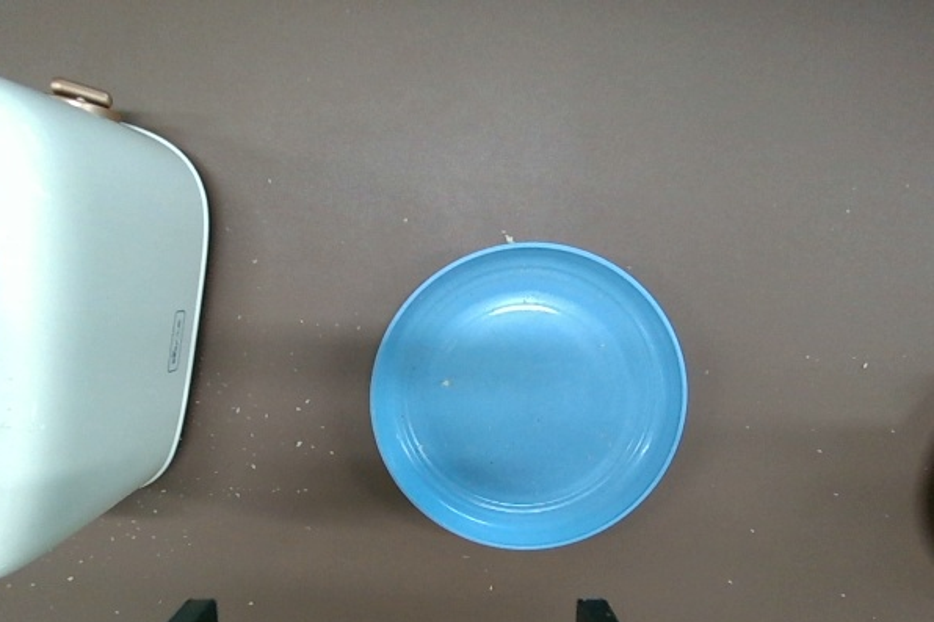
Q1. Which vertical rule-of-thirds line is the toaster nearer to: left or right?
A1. left

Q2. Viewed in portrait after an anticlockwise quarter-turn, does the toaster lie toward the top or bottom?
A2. bottom

